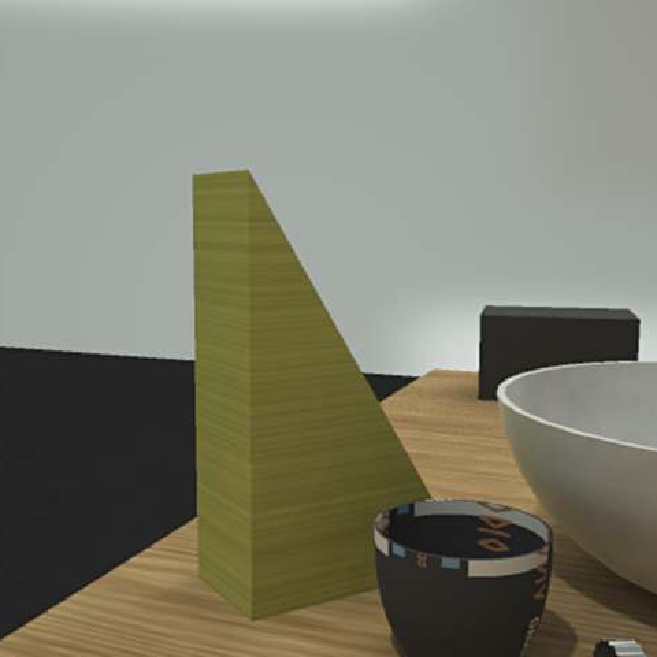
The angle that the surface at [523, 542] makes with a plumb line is 3 deg.
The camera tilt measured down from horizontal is 7 deg.
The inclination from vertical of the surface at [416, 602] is 6 deg.
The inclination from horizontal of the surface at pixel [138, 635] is 0 deg.
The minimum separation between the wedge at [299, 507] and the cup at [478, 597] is 1.0 inches.
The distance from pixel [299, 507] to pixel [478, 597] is 3.1 inches.
